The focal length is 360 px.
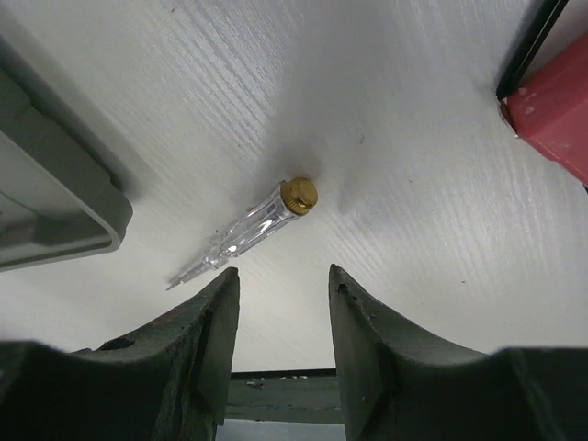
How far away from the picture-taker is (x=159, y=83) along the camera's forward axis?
0.12 m

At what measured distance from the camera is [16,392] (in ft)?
0.10

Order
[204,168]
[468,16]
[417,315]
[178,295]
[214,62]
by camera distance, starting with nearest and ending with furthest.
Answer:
[468,16] < [214,62] < [204,168] < [417,315] < [178,295]

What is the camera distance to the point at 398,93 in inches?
4.15

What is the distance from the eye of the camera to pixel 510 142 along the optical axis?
0.11 m

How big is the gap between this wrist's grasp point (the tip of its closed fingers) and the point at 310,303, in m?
0.07

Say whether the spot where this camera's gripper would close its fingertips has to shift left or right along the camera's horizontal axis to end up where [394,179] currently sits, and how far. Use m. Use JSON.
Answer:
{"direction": "right", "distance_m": 0.040}

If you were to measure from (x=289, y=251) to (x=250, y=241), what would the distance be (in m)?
0.02

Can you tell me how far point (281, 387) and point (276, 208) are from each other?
0.834ft

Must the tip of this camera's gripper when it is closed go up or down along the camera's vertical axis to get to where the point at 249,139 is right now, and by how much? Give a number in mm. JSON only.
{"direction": "up", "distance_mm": 50}

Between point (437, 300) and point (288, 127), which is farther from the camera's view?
point (437, 300)

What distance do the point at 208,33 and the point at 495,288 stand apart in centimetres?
16.1

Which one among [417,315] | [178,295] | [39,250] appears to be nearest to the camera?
[39,250]

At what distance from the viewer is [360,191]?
0.14m

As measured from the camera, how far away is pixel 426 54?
0.10 meters

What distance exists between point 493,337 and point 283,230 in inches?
5.46

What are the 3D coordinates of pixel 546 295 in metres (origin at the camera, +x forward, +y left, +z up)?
(0.164, -0.117, -0.033)

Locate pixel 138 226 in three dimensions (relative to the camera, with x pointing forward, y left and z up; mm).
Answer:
(183, 79, -1)

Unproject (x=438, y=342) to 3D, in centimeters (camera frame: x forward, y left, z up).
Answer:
(7.6, -3.1, -2.5)

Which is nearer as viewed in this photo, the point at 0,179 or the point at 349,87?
the point at 349,87

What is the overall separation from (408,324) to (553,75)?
7.0 cm

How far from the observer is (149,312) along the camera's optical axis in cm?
26.7

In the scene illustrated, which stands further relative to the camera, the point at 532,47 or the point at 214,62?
the point at 214,62

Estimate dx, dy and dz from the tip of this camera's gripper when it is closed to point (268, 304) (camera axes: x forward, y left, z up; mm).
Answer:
(72, 12, -30)

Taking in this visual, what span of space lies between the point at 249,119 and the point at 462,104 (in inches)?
2.63

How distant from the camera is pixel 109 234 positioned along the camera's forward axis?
148mm

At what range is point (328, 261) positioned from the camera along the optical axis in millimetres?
176
